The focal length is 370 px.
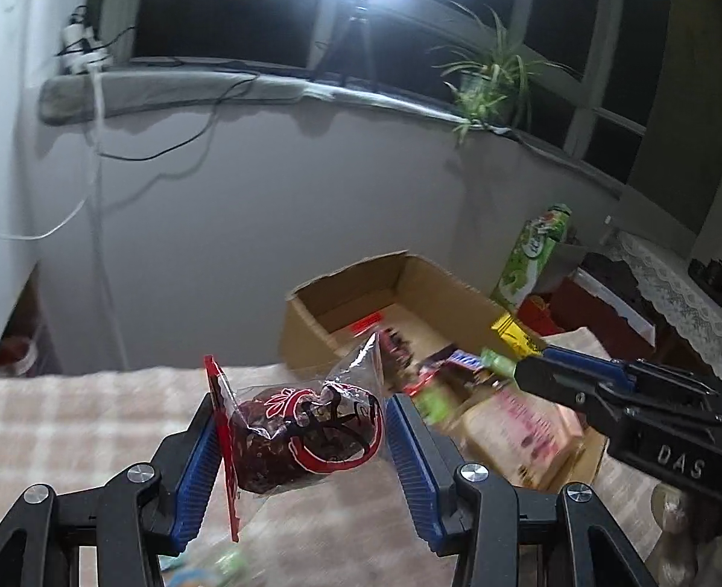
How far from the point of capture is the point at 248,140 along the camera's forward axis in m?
0.55

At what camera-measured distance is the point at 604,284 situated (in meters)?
0.90

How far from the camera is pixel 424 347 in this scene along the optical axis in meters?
0.36

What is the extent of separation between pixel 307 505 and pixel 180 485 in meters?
0.16

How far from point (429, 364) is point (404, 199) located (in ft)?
1.57

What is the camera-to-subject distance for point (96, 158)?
0.45 metres

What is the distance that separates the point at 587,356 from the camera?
0.571 ft

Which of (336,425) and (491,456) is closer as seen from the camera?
(336,425)

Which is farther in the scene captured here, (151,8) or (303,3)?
(303,3)

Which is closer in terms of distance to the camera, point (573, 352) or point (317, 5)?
point (573, 352)

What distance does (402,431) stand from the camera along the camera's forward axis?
0.330ft

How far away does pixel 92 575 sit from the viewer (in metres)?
0.12

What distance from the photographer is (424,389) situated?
282mm

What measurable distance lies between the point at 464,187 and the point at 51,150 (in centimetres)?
80.2

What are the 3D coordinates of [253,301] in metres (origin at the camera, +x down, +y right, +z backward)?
(0.017, -0.217, -0.728)

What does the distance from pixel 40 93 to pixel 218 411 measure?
0.59 metres

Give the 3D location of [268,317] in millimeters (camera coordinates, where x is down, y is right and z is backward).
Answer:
(49, -194, -764)

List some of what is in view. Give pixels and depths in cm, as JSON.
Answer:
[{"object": "green packet", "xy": [532, 254], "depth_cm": 91.3}, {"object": "potted plant", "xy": [489, 80], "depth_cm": 61.7}, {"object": "checked tablecloth", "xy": [12, 447], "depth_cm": 14.9}, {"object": "box", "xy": [308, 320], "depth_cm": 25.4}, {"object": "green sweet", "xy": [230, 562], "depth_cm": 15.7}]
